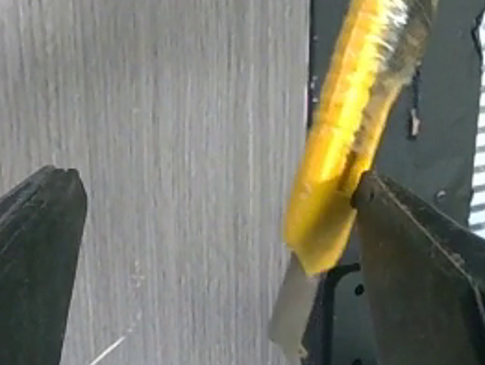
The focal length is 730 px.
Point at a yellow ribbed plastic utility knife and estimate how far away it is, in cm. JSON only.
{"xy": [393, 2], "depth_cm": 14.0}
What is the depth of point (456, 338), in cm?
8.8
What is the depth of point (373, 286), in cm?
13.6
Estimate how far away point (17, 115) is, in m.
0.28
